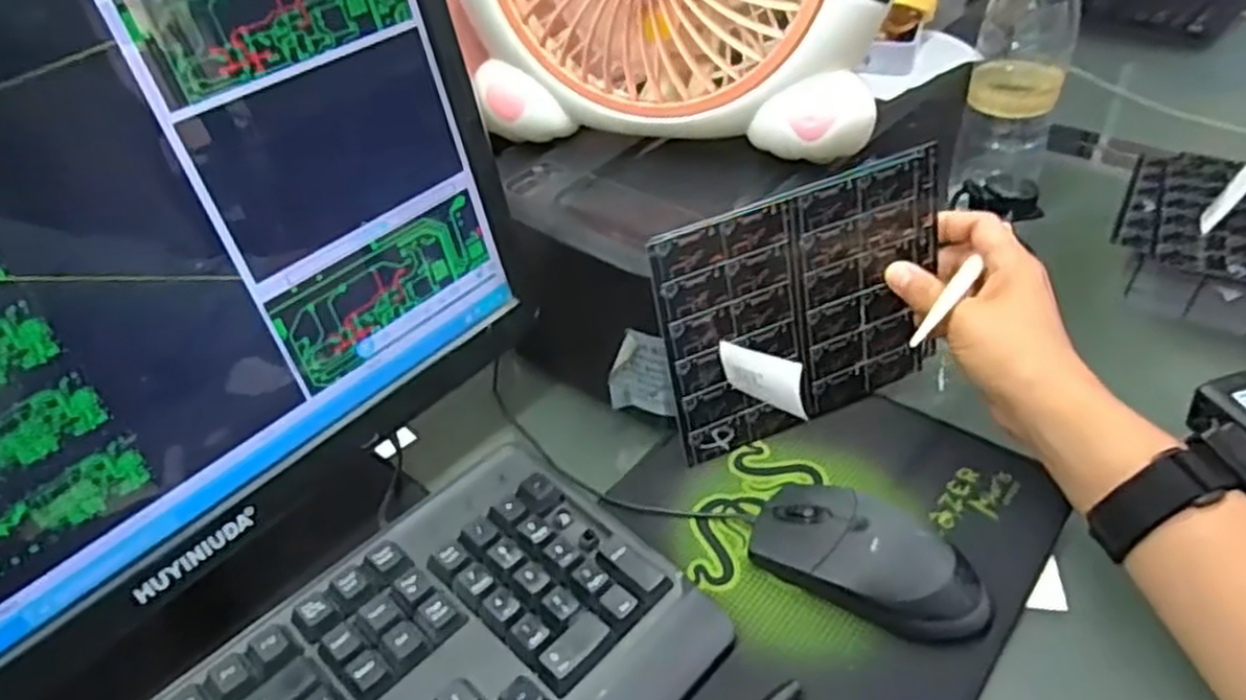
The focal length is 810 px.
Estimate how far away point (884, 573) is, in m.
0.378
